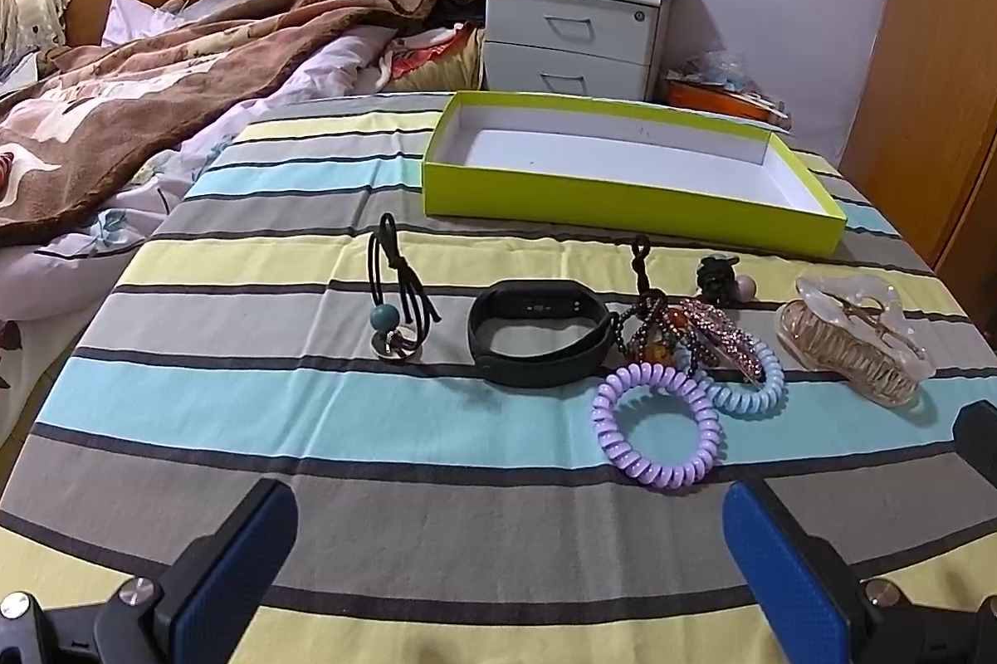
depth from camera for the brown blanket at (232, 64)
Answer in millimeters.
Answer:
815
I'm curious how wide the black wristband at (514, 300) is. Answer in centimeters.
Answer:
6.4
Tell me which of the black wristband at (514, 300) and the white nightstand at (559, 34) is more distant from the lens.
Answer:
white nightstand
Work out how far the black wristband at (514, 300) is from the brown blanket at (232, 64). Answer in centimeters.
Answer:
96.3
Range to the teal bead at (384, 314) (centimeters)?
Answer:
21.9
